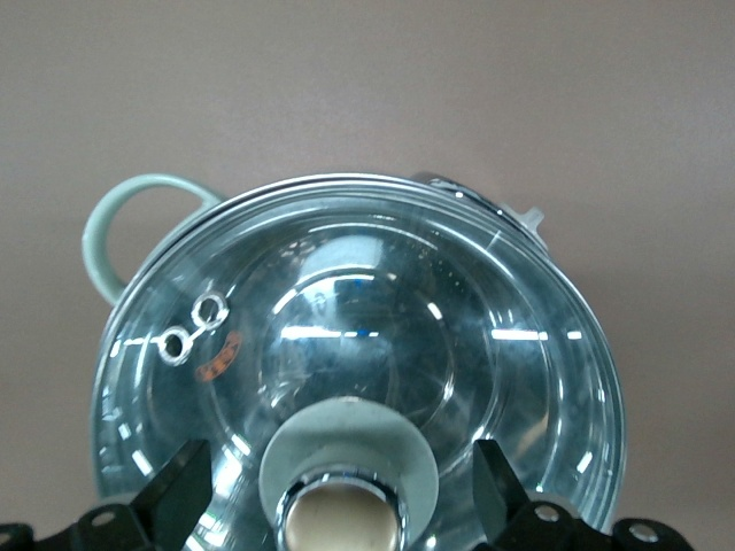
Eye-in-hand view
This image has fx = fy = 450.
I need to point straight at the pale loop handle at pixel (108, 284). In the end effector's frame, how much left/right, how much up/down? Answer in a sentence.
Aligning the claw with the pale loop handle at pixel (108, 284) in the gripper frame takes 11.5 cm left and 5.6 cm up.
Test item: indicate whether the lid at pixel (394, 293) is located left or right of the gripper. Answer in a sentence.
In this image, the lid at pixel (394, 293) sits on the gripper's right.
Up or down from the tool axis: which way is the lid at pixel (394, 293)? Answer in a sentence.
To aim directly at the lid at pixel (394, 293), the end effector must shift, in its own frame, up.
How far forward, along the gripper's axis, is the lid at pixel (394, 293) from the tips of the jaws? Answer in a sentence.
To be level with the lid at pixel (394, 293), the gripper must still advance 12.1 cm.
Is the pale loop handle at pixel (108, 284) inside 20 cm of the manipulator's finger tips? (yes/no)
Yes
